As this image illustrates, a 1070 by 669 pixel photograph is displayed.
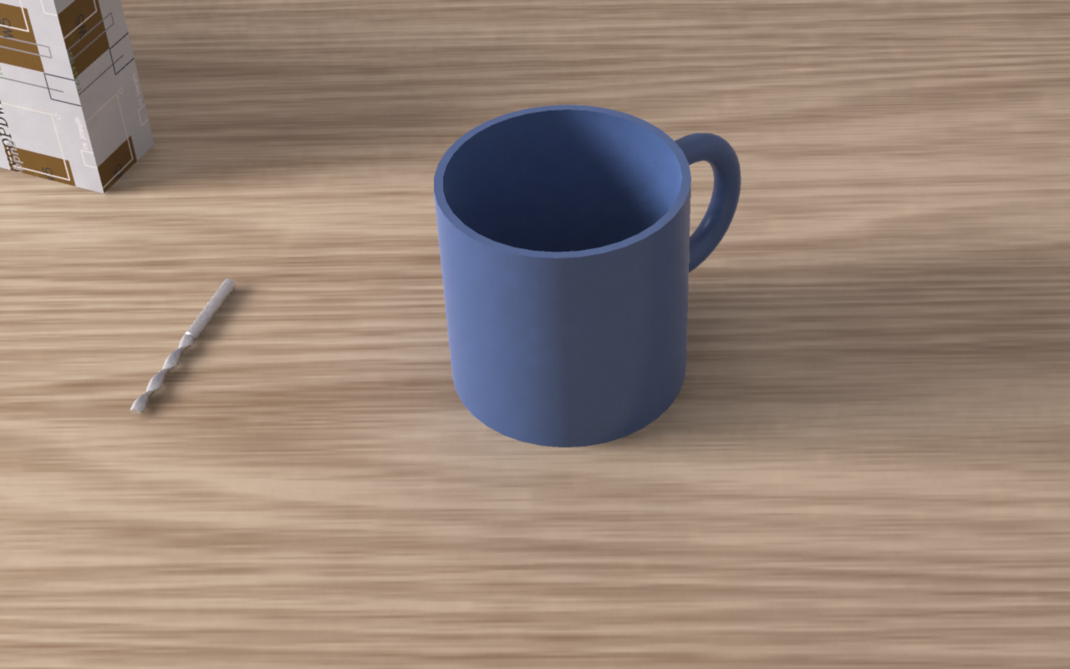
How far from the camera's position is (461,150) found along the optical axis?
0.568 m

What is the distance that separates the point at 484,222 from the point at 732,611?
16.8 centimetres

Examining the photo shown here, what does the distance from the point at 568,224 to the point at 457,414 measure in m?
0.082

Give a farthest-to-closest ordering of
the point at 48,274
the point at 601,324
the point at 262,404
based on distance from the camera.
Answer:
the point at 48,274 > the point at 262,404 > the point at 601,324

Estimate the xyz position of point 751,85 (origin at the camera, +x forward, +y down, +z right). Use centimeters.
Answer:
(73.6, -10.9, 9.5)

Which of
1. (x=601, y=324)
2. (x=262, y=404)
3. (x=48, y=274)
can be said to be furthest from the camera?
(x=48, y=274)

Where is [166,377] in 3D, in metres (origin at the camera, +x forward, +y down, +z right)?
(0.610, 0.016, -0.133)

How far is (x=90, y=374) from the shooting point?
0.613 m

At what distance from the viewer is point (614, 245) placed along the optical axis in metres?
0.523

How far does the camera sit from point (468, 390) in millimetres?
583

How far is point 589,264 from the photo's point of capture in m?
0.522

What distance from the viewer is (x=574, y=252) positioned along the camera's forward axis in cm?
52.1

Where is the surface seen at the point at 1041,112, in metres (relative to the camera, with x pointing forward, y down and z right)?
(0.712, -0.094, 0.214)

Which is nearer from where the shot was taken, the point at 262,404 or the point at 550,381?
the point at 550,381

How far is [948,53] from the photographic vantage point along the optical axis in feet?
2.457

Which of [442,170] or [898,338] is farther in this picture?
[898,338]

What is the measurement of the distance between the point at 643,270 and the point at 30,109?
288mm

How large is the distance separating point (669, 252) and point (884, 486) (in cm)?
10.6

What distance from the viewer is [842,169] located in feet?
2.255

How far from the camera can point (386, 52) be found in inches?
30.26

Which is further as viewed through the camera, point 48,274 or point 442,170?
point 48,274

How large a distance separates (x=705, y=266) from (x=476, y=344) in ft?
0.402

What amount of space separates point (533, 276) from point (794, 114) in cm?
23.5
